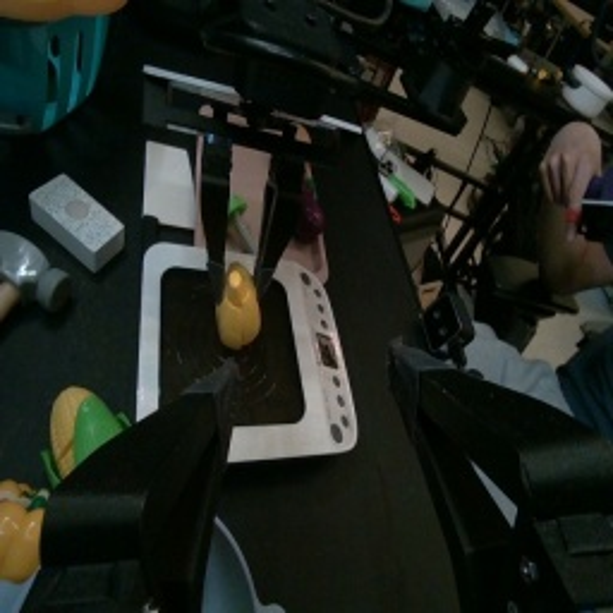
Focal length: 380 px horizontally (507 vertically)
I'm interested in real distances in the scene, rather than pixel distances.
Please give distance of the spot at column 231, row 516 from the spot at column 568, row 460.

0.238 m

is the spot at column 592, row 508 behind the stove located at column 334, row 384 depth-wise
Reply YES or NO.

NO

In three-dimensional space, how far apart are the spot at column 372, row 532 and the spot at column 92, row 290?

0.273 m

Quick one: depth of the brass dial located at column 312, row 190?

I don't see any brass dial in this image.

